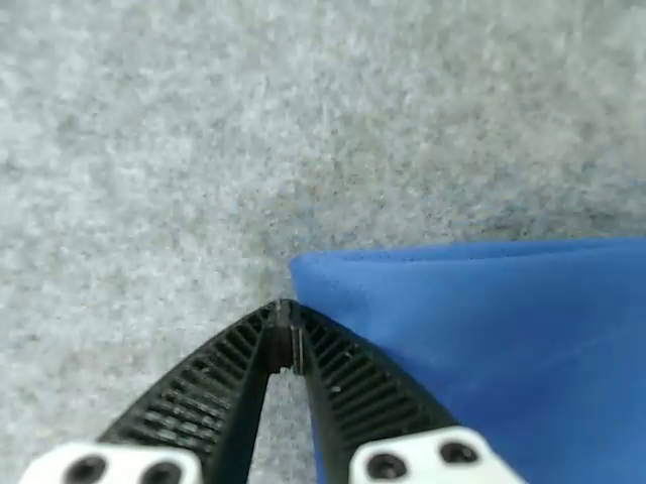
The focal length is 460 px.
The distance from the camera to pixel (x=64, y=305) is 11.8 centimeters.
The camera is separated from pixel (x=325, y=88) by 10.5 centimeters.
The distance separating pixel (x=474, y=171) and pixel (x=344, y=209) is roughly 3.3 centimeters.
